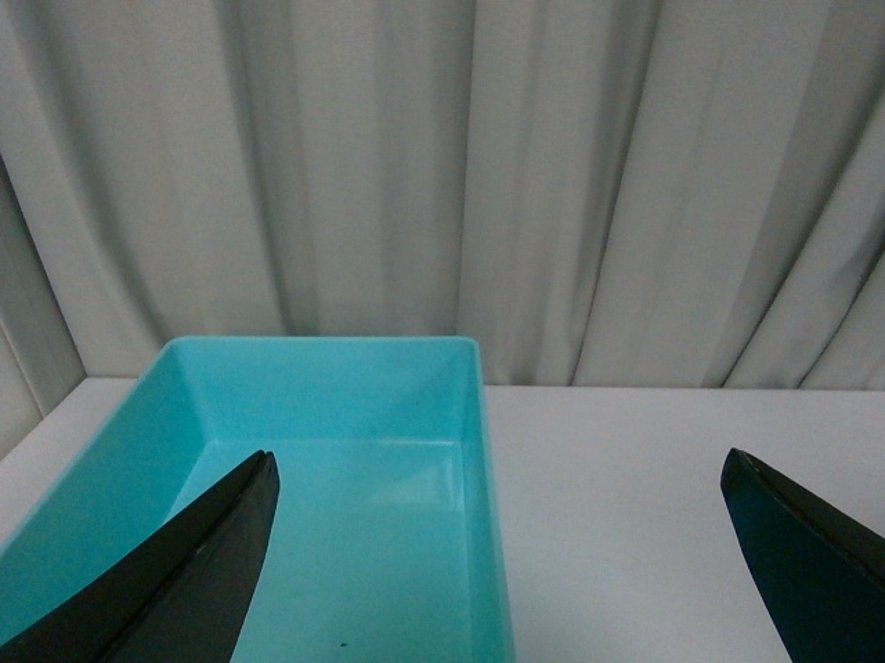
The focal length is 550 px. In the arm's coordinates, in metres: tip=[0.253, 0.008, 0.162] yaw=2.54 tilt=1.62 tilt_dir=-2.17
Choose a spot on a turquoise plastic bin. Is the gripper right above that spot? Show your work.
Turquoise plastic bin: pixel (385, 565)
Going straight down, the gripper lands: below the image
Error right in the image ≈ -0.041 m
Error up in the image ≈ 0.180 m
Image right, in the arm's axes = (cos(yaw), sin(yaw)) = (cos(2.54), sin(2.54)) = (-0.824, 0.566)
Image up, in the arm's axes = (-sin(yaw), cos(yaw)) = (-0.566, -0.824)
Move = error right × image right + error up × image up = -0.041 × (-0.824, 0.566) + 0.180 × (-0.566, -0.824) = (-0.068, -0.172) m
Target = tip + move = (0.253, 0.008) + (-0.068, -0.172) = (0.185, -0.164) m
Length of the move = √((-0.068)² + (-0.172)²) = 0.185 m
Lined up (within 0.02 m)? 0.185 ≥ 0.02, so no
